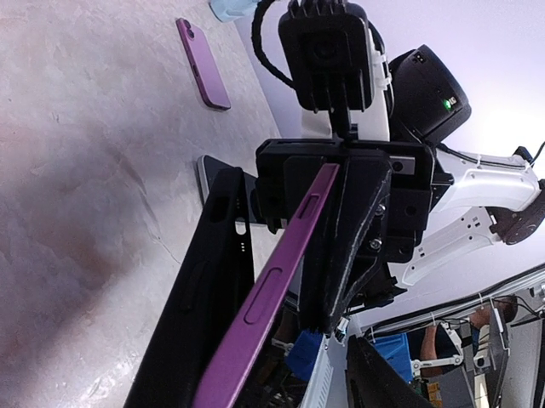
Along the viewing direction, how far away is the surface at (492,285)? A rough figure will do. 26in
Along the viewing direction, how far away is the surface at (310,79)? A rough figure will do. 5in
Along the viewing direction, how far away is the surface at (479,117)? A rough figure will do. 23in
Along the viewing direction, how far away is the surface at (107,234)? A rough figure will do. 7in
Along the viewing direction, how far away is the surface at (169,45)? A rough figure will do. 13in
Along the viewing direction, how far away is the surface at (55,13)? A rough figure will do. 6in
